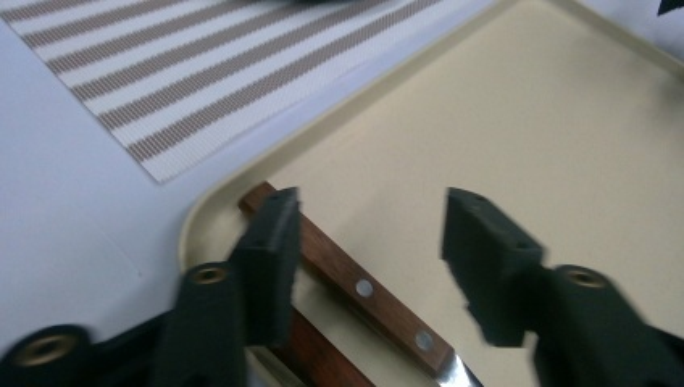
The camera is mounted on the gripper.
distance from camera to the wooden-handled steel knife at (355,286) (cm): 12.9
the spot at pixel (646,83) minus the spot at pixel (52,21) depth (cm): 9.7
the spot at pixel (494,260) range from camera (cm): 7.6
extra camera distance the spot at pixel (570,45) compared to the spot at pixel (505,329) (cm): 21.1
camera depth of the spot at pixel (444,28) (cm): 26.3
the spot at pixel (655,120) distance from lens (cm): 25.7
